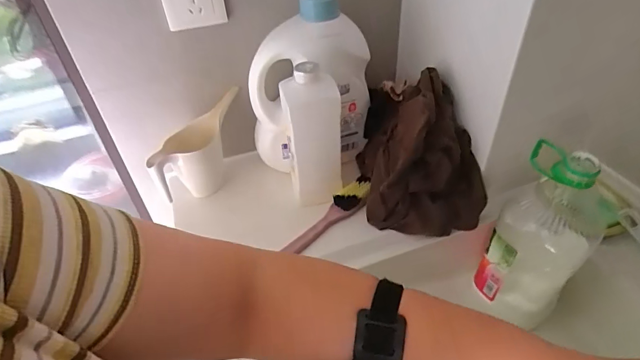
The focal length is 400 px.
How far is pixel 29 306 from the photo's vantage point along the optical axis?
0.188 m

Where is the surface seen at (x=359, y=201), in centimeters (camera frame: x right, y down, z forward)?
(6.3, 3.4, 63.2)

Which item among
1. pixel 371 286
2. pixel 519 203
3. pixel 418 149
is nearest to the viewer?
pixel 371 286

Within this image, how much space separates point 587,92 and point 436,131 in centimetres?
21.1

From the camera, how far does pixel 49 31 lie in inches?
22.92

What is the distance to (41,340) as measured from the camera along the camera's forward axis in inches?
7.42

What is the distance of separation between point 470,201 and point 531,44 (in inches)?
9.11

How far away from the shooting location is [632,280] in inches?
21.44

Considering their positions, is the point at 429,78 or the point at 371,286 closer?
the point at 371,286

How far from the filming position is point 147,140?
26.32 inches

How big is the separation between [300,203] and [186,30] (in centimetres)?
31.7

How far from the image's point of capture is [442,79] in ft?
2.009

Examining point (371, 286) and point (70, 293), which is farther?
point (371, 286)

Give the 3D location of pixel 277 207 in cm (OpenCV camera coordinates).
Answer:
(-7.3, 4.7, 67.7)

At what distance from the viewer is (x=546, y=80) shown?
0.528m

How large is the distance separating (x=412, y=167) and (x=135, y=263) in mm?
428

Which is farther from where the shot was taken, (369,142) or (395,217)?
(369,142)

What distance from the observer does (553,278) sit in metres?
0.522

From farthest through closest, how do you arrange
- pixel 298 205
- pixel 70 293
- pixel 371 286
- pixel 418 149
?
1. pixel 298 205
2. pixel 418 149
3. pixel 371 286
4. pixel 70 293

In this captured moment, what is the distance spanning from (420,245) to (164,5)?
514 millimetres

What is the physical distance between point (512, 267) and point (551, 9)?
1.113ft

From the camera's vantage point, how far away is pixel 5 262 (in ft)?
0.601

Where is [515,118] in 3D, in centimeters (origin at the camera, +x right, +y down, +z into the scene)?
(28.3, -8.9, 56.9)
